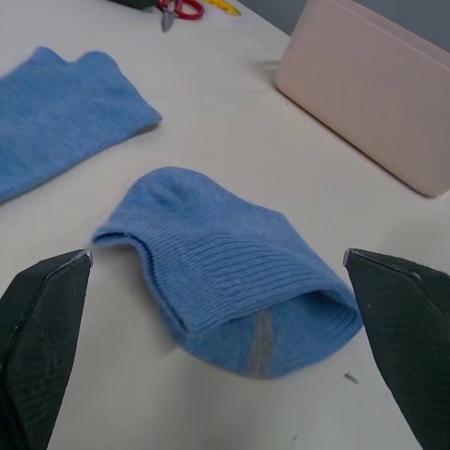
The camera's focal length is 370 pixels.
> How wide does the ribbed fabric at (226, 262) measure? (Unit: mm)
123 mm
> Checking: how far is the ribbed fabric at (226, 262) from my camera right now? (Unit: mm)
163 mm
